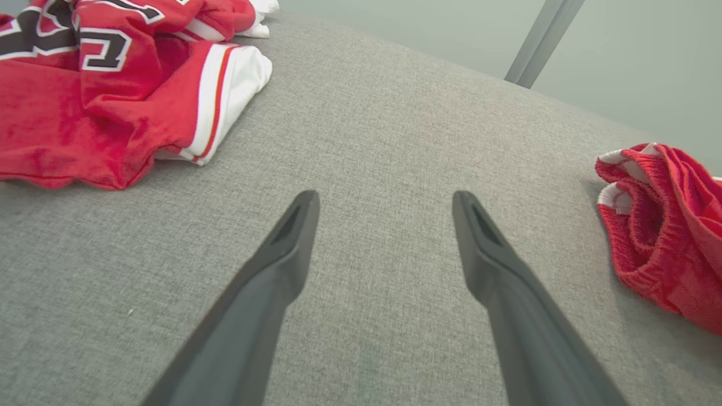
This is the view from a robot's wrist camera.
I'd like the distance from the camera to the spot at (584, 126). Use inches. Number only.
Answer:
14.2
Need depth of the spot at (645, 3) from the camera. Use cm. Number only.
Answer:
57.0
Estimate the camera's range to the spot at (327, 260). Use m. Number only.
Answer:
0.177
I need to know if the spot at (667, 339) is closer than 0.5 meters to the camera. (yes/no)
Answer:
yes
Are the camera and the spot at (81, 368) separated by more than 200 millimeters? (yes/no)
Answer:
no
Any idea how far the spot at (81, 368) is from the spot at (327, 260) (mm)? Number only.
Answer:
108
